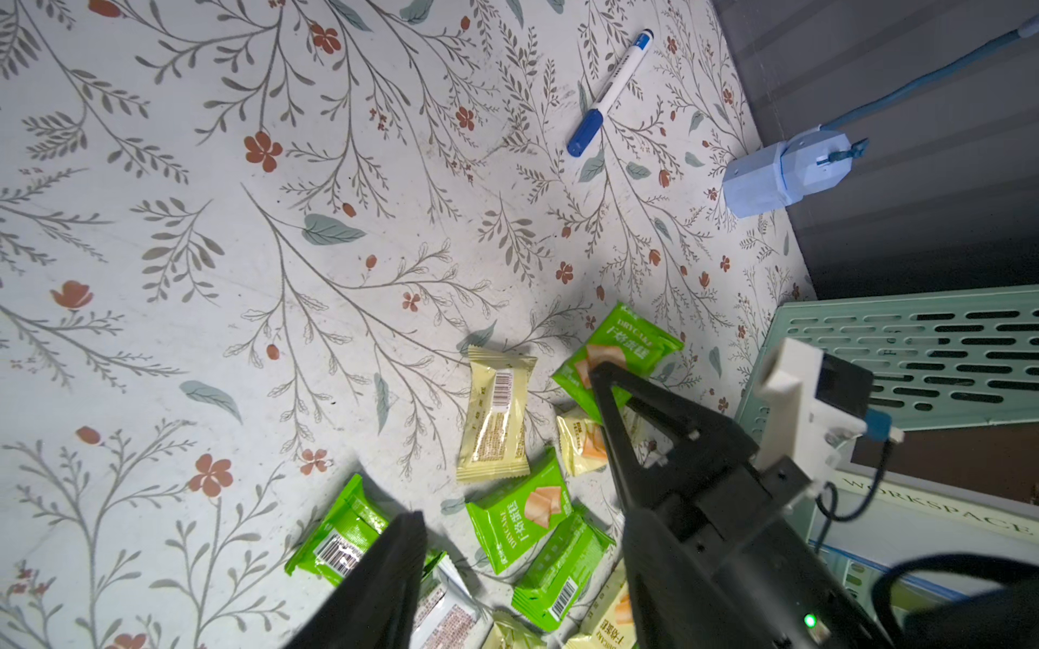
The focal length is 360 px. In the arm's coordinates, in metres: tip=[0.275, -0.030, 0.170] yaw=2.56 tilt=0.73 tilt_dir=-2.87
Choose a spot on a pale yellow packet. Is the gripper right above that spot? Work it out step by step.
Pale yellow packet: at (607, 627)
Going straight down, the gripper lands at: (393, 422)
Error right in the picture ≈ 0.162 m
Error up in the picture ≈ -0.163 m
Picture right, in the arm's axes = (cos(yaw), sin(yaw)) = (cos(2.56), sin(2.56)) = (-0.836, 0.549)
Picture up, in the arm's axes = (-sin(yaw), cos(yaw)) = (-0.549, -0.836)
Move = error right · picture right + error up · picture up = 0.162 · (-0.836, 0.549) + (-0.163) · (-0.549, -0.836) = (-0.046, 0.225) m
Target = tip + move = (0.275, -0.030) + (-0.046, 0.225) = (0.229, 0.195) m
Distance to move = √((-0.046)² + 0.225²) = 0.230 m
Lined up (within 0.02 m)? 0.230 ≥ 0.02, so no
